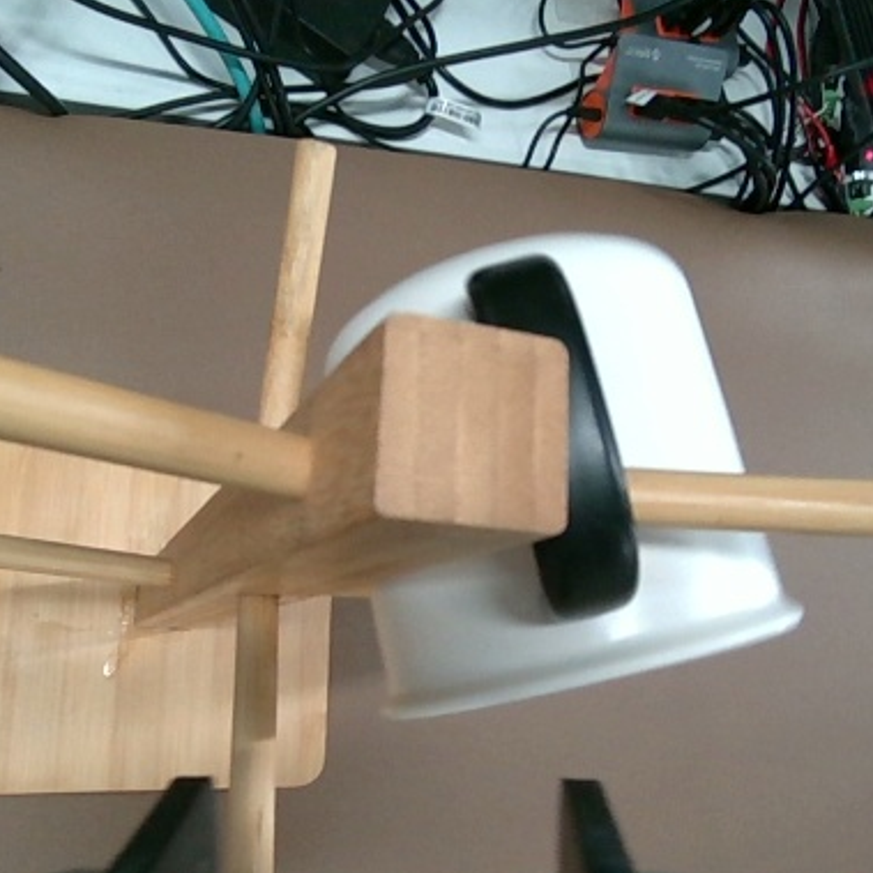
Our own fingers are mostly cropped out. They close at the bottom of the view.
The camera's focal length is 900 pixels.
The arm brings its fingertips to the cup at (678, 376) by translating the gripper 0.057 metres right, 0.087 metres up and 0.019 metres forward.
In the end effector's frame, the rack at (436, 445)'s up/down displacement from the approach line is 0.075 metres up.
